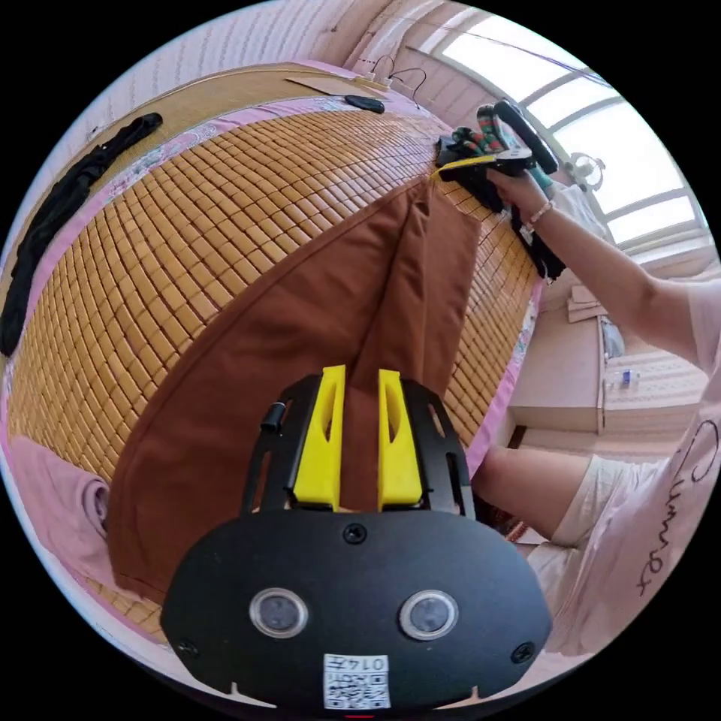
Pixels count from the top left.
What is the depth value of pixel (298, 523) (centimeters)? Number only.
4.7
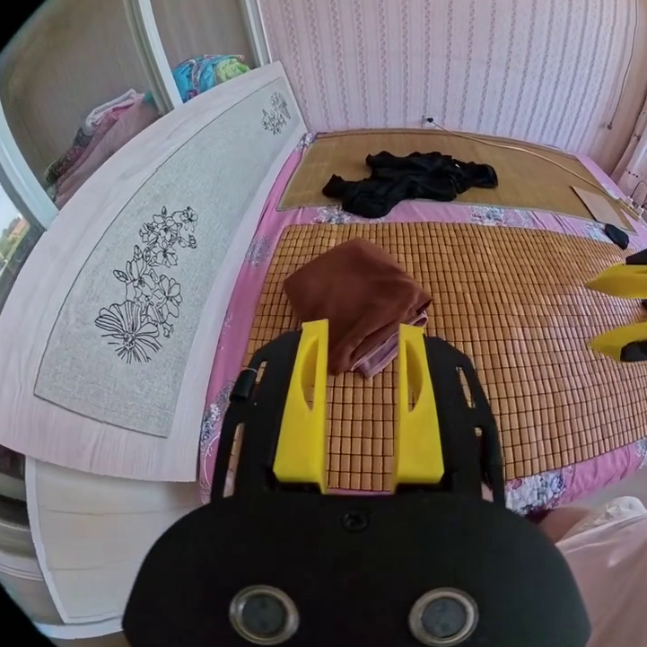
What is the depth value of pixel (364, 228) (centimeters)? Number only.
98.2
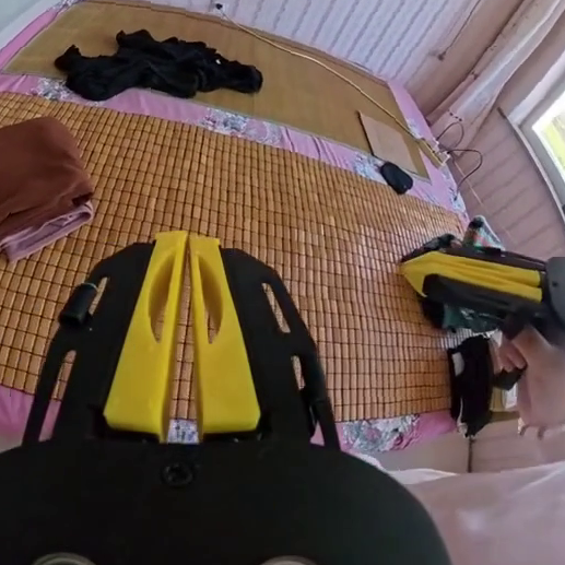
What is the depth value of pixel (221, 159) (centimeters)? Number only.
98.9
